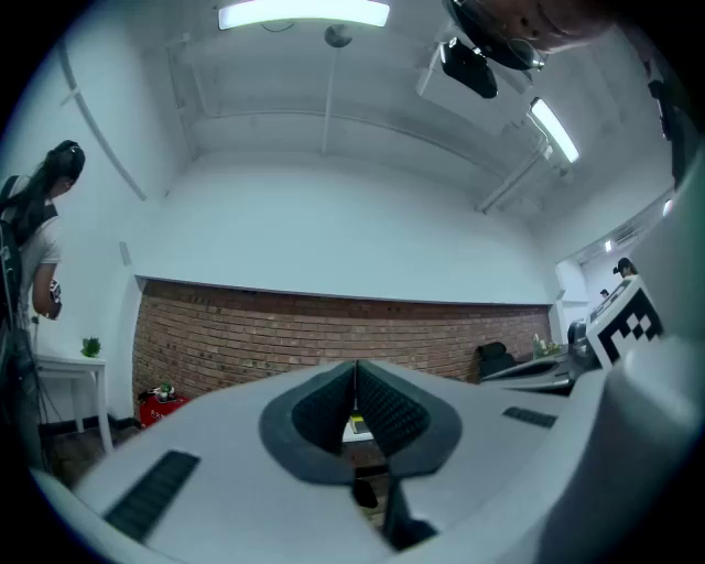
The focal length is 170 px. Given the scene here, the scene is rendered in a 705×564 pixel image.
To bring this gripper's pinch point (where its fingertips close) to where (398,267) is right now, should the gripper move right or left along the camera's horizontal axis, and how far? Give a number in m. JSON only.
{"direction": "right", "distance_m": 0.349}

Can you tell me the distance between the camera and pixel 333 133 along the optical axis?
4.576 feet

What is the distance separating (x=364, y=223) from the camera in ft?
4.478

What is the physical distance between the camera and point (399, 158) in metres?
1.646

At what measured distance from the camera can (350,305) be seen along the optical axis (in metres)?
1.252

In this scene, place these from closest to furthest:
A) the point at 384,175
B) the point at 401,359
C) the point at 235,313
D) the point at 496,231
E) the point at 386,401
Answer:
the point at 386,401
the point at 235,313
the point at 401,359
the point at 384,175
the point at 496,231

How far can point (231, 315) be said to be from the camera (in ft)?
3.415

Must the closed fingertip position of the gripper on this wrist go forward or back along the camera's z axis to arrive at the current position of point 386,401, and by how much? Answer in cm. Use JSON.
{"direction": "back", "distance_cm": 3.4}

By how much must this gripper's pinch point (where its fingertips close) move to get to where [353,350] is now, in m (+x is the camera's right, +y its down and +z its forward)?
(-0.010, 0.450, 1.032)

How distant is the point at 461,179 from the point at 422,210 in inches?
39.35

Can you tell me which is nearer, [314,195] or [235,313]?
[235,313]

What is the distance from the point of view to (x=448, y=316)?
1.397m

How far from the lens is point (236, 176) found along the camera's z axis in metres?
1.273

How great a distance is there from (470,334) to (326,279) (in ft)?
4.788

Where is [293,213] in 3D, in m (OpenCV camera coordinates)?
(-0.487, -0.555, 1.256)

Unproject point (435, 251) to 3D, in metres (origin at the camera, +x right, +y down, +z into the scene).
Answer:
(0.764, -0.273, 1.437)

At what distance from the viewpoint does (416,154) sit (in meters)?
1.588

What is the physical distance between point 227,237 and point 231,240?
5.7 cm

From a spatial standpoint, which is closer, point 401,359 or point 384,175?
point 401,359

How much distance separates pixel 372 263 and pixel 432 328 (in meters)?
0.764

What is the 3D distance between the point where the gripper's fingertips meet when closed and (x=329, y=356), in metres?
1.108

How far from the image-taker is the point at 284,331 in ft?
3.587

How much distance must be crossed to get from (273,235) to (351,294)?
737 millimetres

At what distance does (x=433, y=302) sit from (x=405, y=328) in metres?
0.316

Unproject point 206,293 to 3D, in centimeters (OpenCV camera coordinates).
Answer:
(-113.8, 9.7, 104.1)

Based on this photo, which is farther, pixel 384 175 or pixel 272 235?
pixel 384 175

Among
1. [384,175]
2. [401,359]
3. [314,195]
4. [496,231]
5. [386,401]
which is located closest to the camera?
[386,401]
